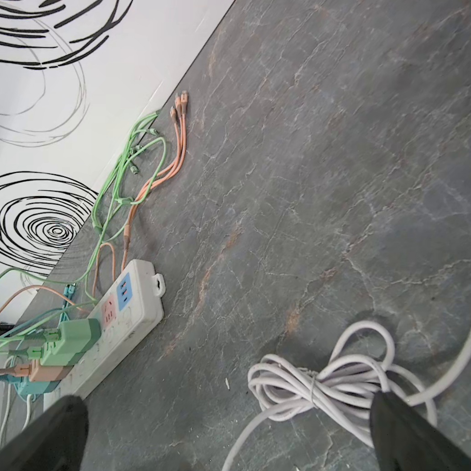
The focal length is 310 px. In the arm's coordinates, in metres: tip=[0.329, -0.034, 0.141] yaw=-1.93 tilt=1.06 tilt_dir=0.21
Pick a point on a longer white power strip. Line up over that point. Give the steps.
Longer white power strip: at (129, 310)
Where the gripper would land: (372, 388)
Gap right in the picture ≈ -0.261 m
Gap up in the picture ≈ 0.062 m
Picture right, in the arm's axes = (cos(yaw), sin(yaw)) = (cos(-1.93), sin(-1.93)) = (-0.352, -0.936)
Picture up, in the arm's axes = (-sin(yaw), cos(yaw)) = (0.936, -0.352)
Move = gap right * picture right + gap up * picture up = -0.261 * (-0.352, -0.936) + 0.062 * (0.936, -0.352) = (0.150, 0.222) m
Goal = tip + move = (0.329, -0.034) + (0.150, 0.222) = (0.479, 0.188) m
Distance to move = sqrt(0.150^2 + 0.222^2) = 0.268 m
Lined up before the move (within 0.02 m)? 0.268 >= 0.02, so no
